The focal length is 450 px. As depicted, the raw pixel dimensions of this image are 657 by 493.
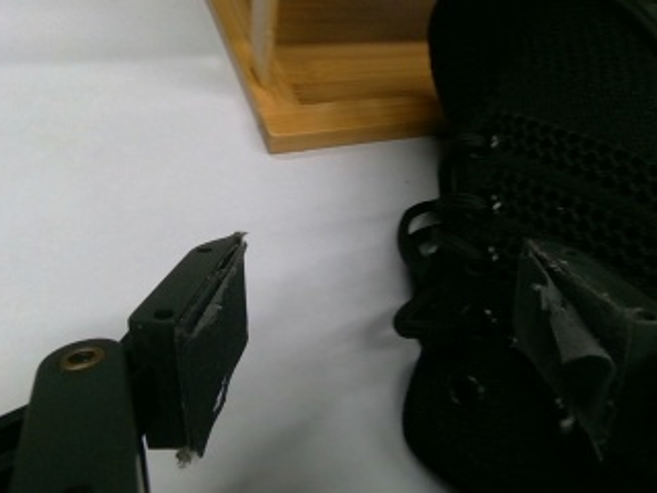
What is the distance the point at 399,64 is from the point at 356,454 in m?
0.21

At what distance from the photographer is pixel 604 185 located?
0.12m

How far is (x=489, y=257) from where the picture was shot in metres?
0.12

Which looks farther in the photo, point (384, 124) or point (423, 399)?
point (384, 124)

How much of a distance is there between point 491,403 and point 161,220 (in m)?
0.13

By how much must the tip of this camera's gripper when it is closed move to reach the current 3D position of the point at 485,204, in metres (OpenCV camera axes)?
(0.035, -0.021, 0.024)

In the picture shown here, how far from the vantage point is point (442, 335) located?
12.9cm

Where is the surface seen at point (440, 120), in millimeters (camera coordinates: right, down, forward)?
(56, -64, 222)

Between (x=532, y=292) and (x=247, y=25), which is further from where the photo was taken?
(x=247, y=25)

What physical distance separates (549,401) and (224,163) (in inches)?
5.91

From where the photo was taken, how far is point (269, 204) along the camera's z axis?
0.596 ft

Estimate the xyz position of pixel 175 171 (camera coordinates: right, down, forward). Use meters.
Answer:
(-0.063, -0.031, 0.185)

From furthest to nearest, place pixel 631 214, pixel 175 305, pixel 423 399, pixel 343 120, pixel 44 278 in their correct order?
pixel 343 120 → pixel 44 278 → pixel 423 399 → pixel 631 214 → pixel 175 305

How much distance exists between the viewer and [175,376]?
0.226 feet

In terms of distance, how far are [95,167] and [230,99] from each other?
0.07 m

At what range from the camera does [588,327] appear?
75 millimetres

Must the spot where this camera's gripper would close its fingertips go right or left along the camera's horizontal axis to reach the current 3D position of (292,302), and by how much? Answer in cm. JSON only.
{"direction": "left", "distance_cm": 2.6}

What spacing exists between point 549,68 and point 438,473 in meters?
0.13

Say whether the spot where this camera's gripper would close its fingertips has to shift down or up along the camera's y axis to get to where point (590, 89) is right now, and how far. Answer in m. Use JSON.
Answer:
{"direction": "up", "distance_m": 0.054}

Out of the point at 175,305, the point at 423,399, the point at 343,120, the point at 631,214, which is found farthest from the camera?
the point at 343,120

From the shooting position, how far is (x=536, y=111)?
0.448 feet

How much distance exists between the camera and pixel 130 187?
0.18 meters

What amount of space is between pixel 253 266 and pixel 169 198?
45 millimetres

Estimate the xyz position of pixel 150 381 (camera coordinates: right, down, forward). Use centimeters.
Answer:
(-2.7, 2.1, 6.9)

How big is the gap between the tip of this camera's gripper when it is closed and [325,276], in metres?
0.05

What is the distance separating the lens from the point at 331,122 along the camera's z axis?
20.6 cm

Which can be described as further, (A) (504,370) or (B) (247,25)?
(B) (247,25)
